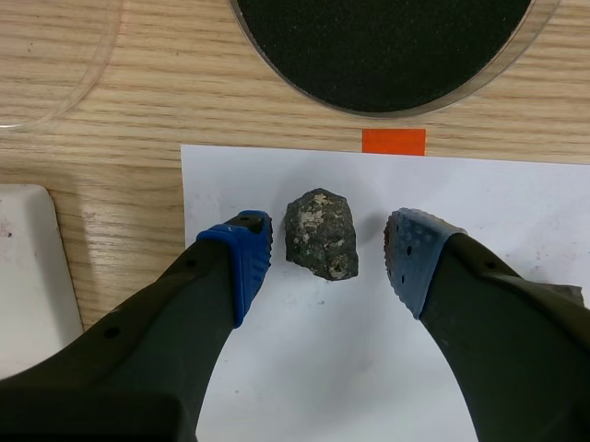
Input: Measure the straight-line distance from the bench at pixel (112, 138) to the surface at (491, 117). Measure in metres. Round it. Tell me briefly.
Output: The straight-line distance between the bench at pixel (112, 138) and the surface at (491, 117) is 0.12 metres.
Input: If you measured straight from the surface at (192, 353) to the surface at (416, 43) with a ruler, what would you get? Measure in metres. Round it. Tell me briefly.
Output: The real-world distance between the surface at (192, 353) and the surface at (416, 43) is approximately 0.10 metres.
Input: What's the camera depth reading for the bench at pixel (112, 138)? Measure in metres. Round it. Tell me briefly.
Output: The camera sees the bench at pixel (112, 138) at a depth of 0.11 metres.
